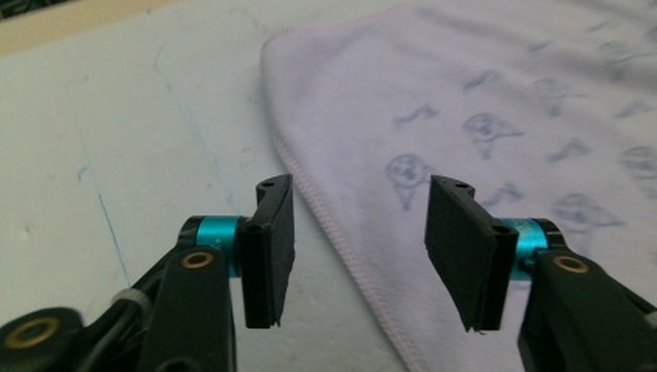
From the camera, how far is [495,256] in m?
0.071

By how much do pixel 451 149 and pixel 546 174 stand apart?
48 mm

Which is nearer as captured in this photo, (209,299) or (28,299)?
(209,299)

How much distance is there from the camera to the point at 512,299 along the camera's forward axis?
0.126 m

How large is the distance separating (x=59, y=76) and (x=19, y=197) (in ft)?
0.279

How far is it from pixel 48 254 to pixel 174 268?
126mm

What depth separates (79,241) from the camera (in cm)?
15.0

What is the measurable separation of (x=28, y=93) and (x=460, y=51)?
0.867ft

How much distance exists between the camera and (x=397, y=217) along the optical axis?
0.513 ft

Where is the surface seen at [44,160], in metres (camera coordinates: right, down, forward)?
(-0.147, -0.013, 0.173)

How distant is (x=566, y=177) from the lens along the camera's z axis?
16.7 centimetres

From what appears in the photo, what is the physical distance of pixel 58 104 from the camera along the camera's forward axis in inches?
7.56

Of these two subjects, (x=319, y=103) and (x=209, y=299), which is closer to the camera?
(x=209, y=299)

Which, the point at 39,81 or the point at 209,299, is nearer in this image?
the point at 209,299

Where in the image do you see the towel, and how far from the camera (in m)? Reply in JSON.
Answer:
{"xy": [465, 93], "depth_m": 0.196}

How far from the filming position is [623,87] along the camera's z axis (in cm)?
19.9

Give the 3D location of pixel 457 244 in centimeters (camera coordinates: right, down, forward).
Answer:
(3.3, 1.5, 8.5)

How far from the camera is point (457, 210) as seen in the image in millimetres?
86
